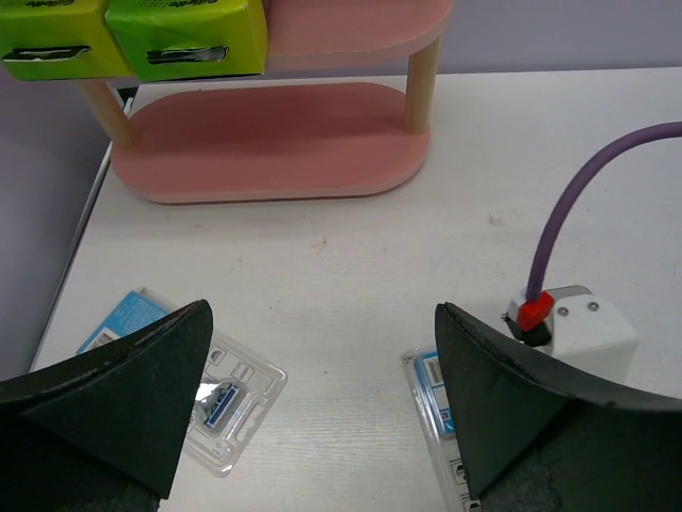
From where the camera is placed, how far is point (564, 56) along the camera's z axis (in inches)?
23.16

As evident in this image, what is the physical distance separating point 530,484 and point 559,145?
1.777ft

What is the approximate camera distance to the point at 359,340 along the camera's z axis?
1.355 ft

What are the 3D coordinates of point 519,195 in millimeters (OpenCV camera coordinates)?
(211, -76, 488)

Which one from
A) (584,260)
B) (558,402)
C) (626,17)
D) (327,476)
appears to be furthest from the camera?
(626,17)

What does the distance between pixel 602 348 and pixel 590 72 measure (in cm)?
52.7

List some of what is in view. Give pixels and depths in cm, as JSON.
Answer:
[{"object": "small blister pack", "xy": [229, 395], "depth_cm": 38.8}, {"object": "gripped pack", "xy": [432, 384], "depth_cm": 38.8}]

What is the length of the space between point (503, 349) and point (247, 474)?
329 millimetres

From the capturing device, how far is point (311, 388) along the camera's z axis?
0.392m

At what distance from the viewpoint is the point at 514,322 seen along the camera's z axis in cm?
25.2

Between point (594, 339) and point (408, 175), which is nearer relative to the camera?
point (594, 339)

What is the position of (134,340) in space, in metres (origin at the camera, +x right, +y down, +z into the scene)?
(-0.051, 0.020, 0.104)

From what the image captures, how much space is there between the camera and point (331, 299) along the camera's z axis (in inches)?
17.20

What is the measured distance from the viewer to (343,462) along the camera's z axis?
1.179 ft

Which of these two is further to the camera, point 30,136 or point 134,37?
point 30,136

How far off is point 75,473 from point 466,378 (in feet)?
0.296

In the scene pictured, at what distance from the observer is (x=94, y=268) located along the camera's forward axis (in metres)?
0.471

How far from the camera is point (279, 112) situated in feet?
1.762
